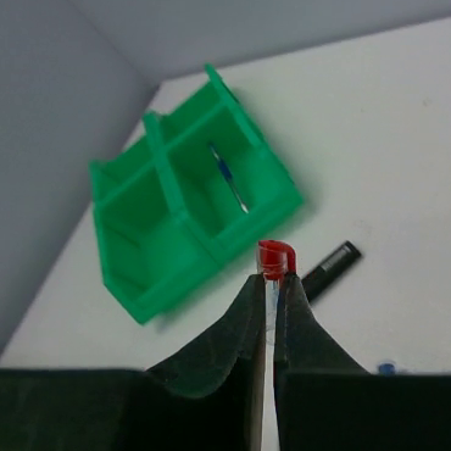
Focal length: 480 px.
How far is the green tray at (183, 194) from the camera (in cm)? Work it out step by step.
Physical span: about 24.3 cm
Edge pixels: (100, 257), (259, 132)
Span in pixels = sqrt((259 - 100)^2 + (257 - 132)^2) = 202 px
Distance = focal length * physical span / span in pixels = 480 * 24.3 / 202 = 57.7 cm
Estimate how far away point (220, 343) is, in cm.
9.1
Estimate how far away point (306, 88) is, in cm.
68.1
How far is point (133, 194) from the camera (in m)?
0.637
